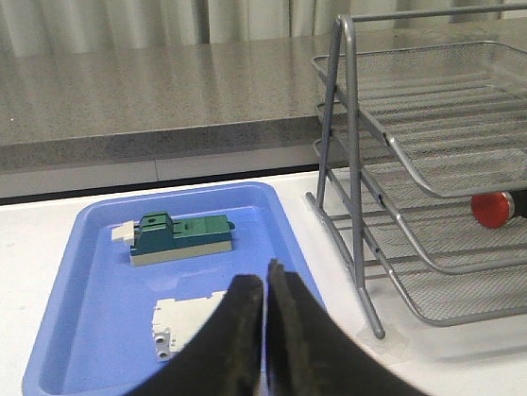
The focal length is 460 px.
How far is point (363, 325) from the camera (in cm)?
45.2
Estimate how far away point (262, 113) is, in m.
0.717
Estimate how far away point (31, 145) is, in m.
0.658
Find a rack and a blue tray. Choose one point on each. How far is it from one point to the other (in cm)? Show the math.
Rack: pixel (436, 127), depth ≈ 51.3 cm
Blue tray: pixel (92, 354), depth ≈ 43.4 cm
Gap across the image ≈ 41.5 cm
Depth gap = 51.3 - 43.4 = 7.9 cm
Total distance = √(gap across the image² + depth gap²) = √(41.5² + 7.9²) = 42.2 cm
